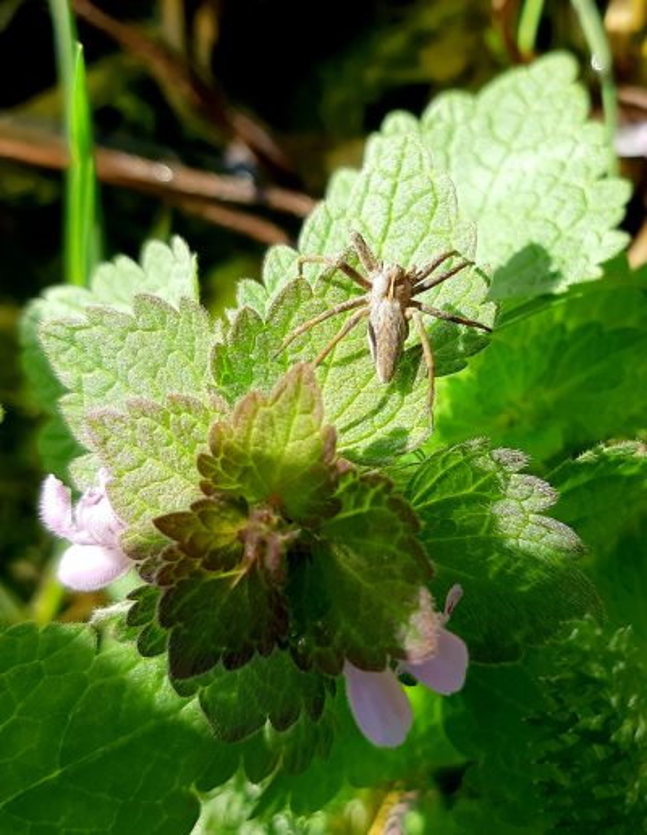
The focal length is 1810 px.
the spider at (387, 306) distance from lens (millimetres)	197
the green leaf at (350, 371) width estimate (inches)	1
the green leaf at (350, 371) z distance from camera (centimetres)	20
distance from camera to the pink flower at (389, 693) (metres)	0.19
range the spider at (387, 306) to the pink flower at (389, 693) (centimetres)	4
